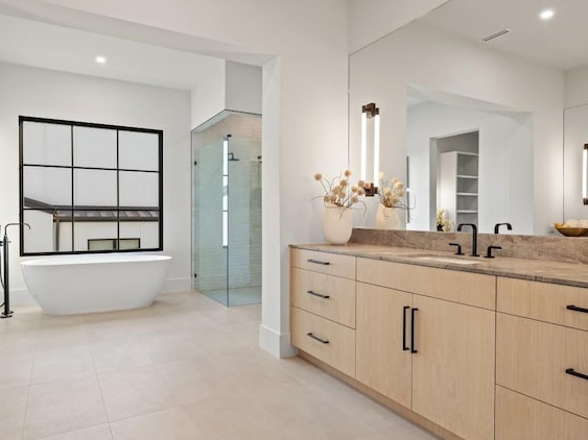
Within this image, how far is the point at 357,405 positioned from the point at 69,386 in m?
1.72

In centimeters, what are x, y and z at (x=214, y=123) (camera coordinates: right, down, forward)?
(-98, -120, 532)

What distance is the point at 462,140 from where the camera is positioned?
2640mm

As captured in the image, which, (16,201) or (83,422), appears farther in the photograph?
(16,201)

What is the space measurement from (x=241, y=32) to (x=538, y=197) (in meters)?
2.16

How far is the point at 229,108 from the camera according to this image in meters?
4.77

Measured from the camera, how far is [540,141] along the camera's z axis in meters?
2.23

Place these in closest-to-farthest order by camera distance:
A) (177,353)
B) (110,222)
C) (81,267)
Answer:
(177,353)
(81,267)
(110,222)

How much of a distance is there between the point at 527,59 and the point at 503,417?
178 cm

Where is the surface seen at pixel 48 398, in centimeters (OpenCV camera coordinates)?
(-138, 101, 242)

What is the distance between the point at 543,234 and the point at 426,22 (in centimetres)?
156

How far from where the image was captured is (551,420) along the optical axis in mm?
1465

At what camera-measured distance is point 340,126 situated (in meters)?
3.43

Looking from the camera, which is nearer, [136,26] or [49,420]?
[49,420]

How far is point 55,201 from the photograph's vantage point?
5.66 m

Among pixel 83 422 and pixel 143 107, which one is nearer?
pixel 83 422

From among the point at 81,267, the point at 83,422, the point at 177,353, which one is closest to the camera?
the point at 83,422

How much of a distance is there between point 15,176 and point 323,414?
4.43 metres

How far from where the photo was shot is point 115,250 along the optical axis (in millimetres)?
5473

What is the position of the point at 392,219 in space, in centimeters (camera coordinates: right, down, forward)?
(71, 0, 310)

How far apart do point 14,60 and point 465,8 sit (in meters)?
4.64

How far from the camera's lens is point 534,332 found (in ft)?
4.99

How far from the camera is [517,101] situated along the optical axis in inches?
91.5
